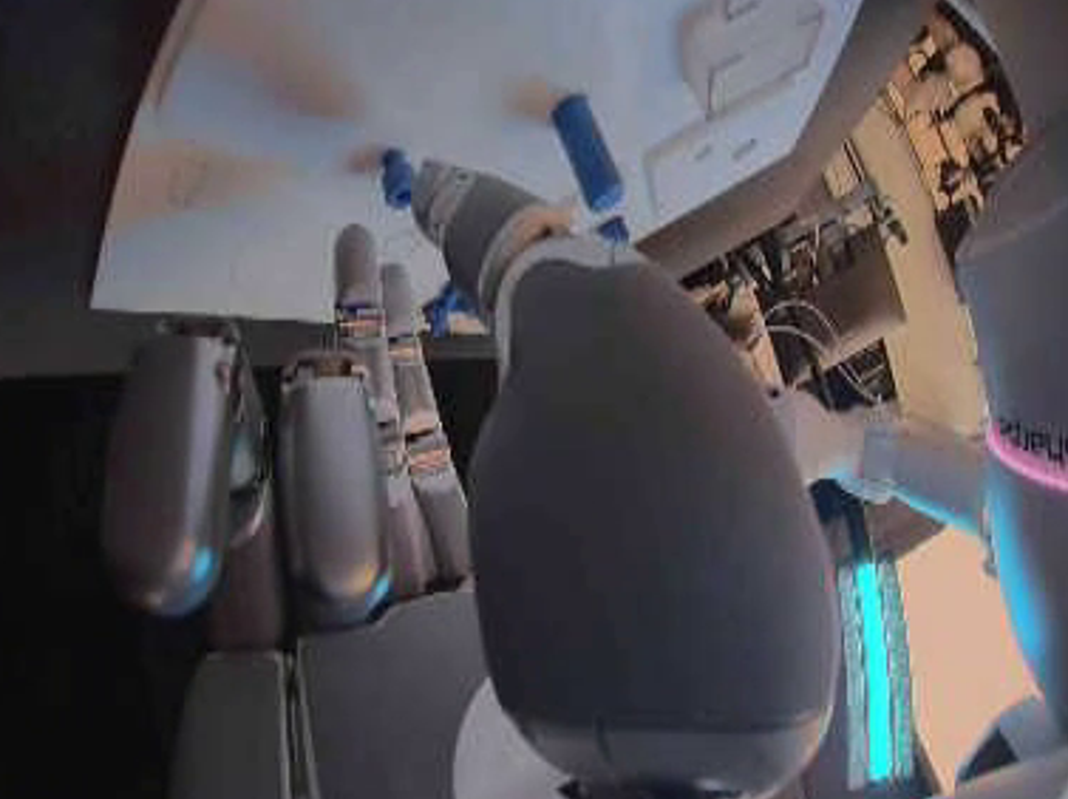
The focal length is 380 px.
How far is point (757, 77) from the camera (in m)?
0.144
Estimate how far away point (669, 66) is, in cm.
15.0
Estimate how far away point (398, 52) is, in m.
0.105
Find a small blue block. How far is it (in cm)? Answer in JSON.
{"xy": [601, 188], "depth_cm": 13.1}
